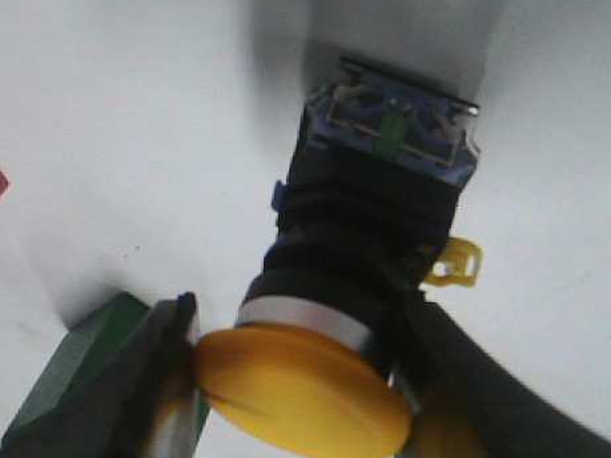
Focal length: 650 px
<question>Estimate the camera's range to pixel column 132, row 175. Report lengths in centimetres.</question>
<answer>Approx. 18.8 cm.</answer>
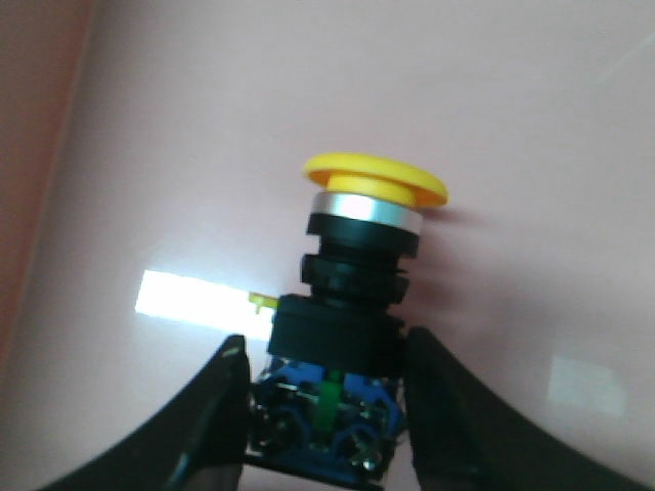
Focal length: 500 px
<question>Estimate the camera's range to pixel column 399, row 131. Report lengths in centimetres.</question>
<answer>Approx. 17.7 cm.</answer>
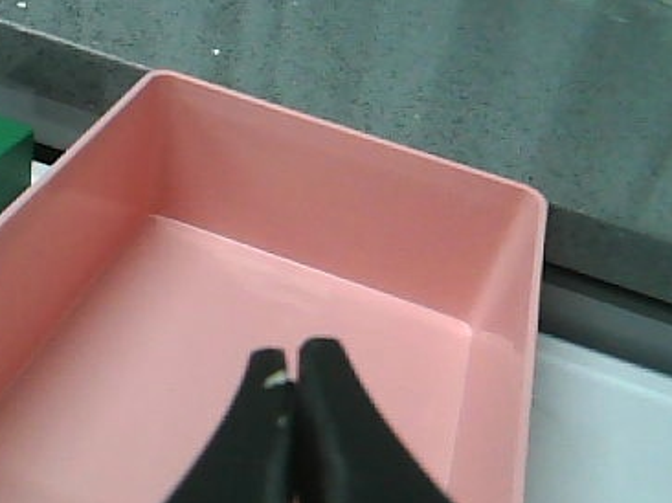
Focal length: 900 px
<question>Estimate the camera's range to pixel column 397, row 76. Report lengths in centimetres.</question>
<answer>Approx. 60.9 cm.</answer>
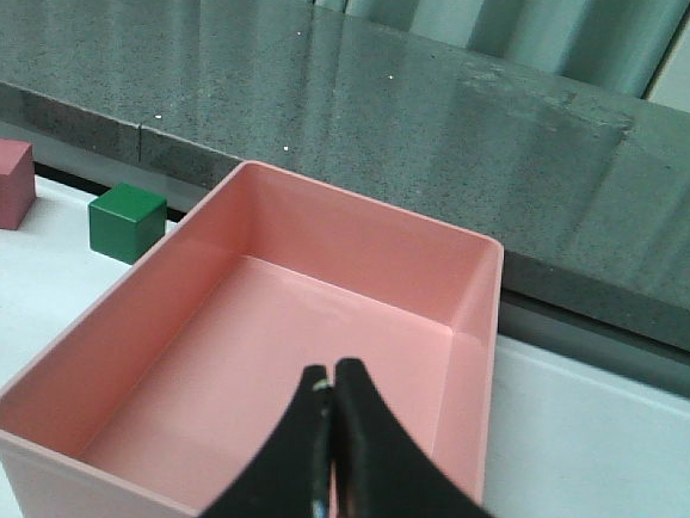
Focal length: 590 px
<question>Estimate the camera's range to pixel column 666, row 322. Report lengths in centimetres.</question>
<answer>Approx. 51.3 cm.</answer>
